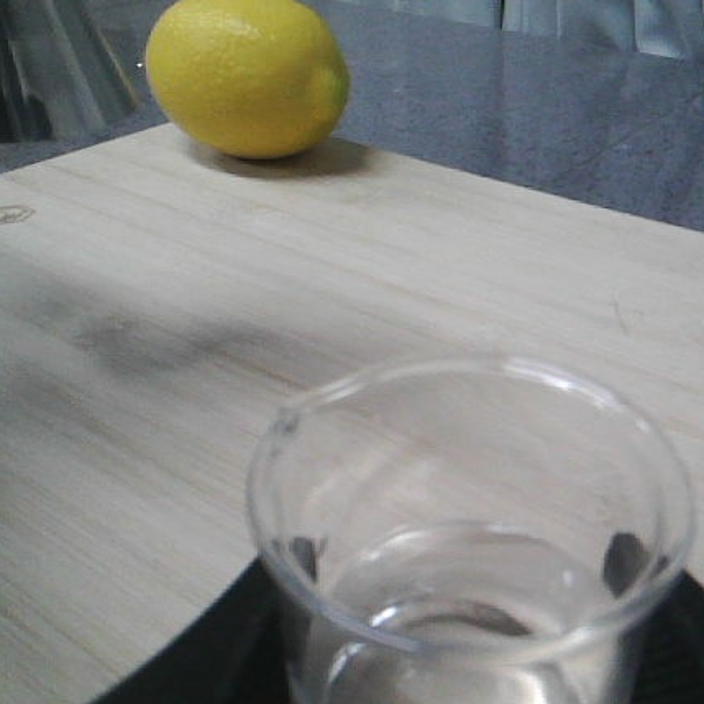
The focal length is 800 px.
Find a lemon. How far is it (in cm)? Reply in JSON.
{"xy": [250, 74], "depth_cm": 30.0}
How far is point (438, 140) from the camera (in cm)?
42.9
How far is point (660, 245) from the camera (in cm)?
28.3
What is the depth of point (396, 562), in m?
0.115
